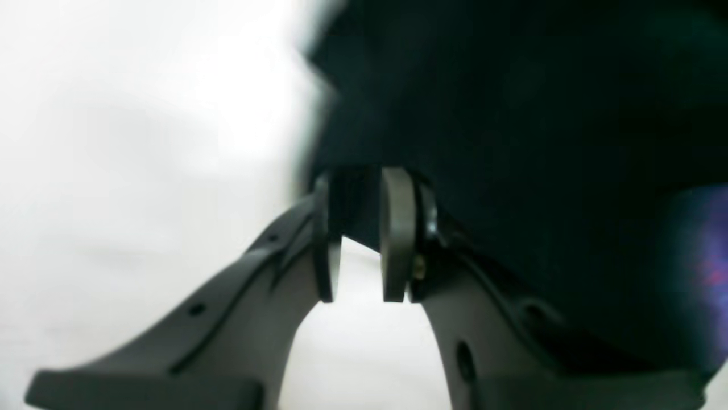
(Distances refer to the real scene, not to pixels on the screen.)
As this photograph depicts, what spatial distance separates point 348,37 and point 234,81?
6.8cm

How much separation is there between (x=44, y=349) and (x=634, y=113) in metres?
0.449

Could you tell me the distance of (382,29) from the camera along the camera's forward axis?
0.153m

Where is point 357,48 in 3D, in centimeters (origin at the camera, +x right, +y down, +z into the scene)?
(-0.6, -8.1, 15.6)

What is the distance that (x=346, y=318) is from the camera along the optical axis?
18.9 centimetres

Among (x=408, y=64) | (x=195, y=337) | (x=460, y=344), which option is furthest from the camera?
(x=408, y=64)

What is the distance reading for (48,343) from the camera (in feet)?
0.817

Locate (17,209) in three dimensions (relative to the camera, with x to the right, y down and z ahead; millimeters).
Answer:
(-267, 1, 229)

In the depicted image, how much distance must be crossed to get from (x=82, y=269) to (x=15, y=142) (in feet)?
0.337

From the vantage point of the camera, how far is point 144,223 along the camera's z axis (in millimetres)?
203

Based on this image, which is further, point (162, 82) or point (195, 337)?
point (162, 82)

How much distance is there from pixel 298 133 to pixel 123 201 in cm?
13.4

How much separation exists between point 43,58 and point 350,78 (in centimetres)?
21.1

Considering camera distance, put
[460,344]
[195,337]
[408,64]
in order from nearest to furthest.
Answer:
[195,337] < [460,344] < [408,64]

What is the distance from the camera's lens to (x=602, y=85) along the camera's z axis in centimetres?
15.5

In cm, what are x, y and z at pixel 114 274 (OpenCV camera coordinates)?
(-18.2, 4.7, 21.8)

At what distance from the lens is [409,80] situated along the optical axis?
0.158 m

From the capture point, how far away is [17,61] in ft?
0.672

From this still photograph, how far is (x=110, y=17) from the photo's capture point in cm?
18.0

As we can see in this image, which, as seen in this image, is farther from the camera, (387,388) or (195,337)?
(387,388)

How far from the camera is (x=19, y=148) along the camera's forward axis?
217 millimetres

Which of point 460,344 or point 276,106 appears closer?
point 460,344

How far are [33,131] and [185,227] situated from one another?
0.136 metres
